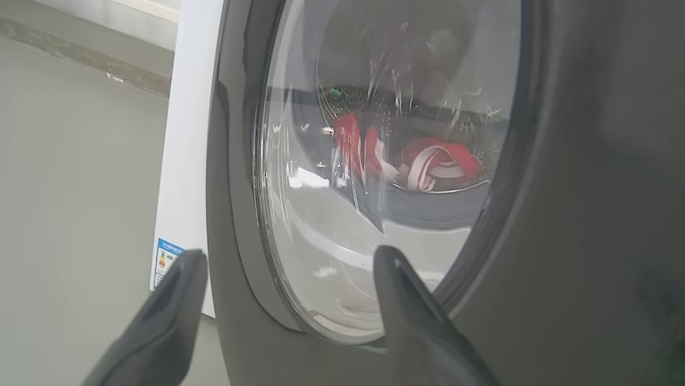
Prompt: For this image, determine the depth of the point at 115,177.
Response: 90.0 cm.

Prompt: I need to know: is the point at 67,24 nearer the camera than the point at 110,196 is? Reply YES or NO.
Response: NO.

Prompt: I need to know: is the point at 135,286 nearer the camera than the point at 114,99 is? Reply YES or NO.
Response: YES.

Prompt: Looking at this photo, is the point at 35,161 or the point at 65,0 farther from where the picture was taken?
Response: The point at 65,0.

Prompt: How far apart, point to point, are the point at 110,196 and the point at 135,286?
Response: 26.5 cm.

